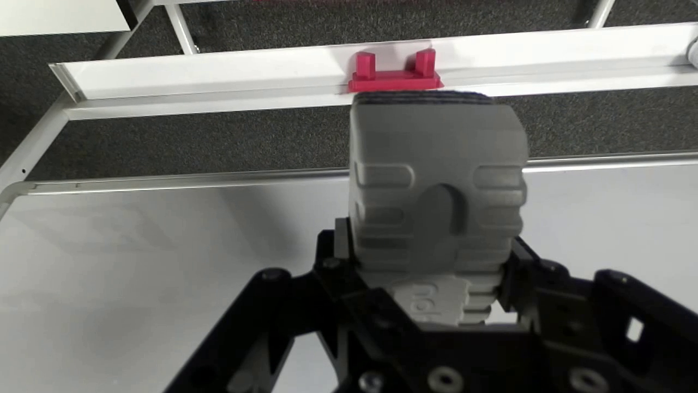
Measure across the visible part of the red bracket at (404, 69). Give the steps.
True span ≈ 13.3 cm
Opposite edges: (353, 72), (435, 68)
Apparent span = √((435 - 353)² + (72 - 68)²) = 82 px
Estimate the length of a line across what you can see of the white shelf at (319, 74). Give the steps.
True span ≈ 105.5 cm
Opposite edges: (66, 89), (687, 54)
Apparent span = √((687 - 66)² + (89 - 54)²) = 622 px
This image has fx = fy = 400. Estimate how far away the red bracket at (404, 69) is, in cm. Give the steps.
Depth = focal length × true span / apparent span = 400 × 13.3 / 82 = 64.9 cm
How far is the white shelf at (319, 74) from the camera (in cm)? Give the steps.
Depth = focal length × true span / apparent span = 400 × 105.5 / 622 = 67.8 cm
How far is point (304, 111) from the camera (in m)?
1.81
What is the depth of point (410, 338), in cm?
8.8
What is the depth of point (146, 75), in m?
0.68
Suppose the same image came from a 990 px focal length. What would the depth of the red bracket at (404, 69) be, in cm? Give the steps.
Depth = focal length × true span / apparent span = 990 × 13.3 / 82 = 160.6 cm
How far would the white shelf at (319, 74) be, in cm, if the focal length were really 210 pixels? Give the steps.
Depth = focal length × true span / apparent span = 210 × 105.5 / 622 = 35.6 cm
